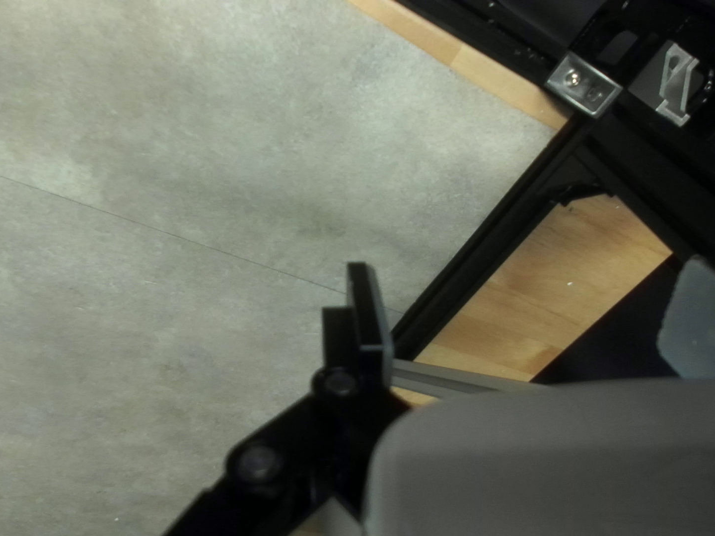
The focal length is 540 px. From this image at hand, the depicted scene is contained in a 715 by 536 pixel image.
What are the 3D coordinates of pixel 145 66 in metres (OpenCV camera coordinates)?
(-0.108, -0.103, 0.268)

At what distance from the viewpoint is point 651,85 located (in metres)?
0.279

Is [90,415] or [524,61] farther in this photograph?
[90,415]

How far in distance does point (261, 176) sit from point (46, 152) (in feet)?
0.391

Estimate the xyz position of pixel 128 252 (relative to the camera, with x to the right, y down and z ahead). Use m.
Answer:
(-0.147, -0.010, 0.337)

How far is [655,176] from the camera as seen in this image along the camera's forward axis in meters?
0.261

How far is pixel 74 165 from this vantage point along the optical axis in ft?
0.970

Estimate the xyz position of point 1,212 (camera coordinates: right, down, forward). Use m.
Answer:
(-0.212, -0.033, 0.307)

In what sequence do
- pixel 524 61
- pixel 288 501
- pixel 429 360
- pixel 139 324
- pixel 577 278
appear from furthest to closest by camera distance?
pixel 429 360 → pixel 577 278 → pixel 139 324 → pixel 524 61 → pixel 288 501

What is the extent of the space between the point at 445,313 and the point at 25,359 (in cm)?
31.0

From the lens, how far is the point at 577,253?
0.394 metres

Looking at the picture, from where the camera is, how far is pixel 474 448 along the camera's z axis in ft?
0.248

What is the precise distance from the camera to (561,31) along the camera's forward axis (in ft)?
0.966

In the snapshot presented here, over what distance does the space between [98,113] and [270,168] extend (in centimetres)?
9.7

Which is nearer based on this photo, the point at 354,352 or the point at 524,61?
the point at 354,352

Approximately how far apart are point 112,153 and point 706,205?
0.294 meters

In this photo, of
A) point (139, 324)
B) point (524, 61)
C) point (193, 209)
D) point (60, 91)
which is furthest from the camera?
point (139, 324)

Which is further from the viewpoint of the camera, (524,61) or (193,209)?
(193,209)

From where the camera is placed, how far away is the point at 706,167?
0.242m

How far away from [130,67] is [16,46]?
5.4 centimetres

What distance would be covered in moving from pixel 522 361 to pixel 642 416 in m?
0.403

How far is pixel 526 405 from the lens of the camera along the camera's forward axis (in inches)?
3.23

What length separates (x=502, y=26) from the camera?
0.285 meters
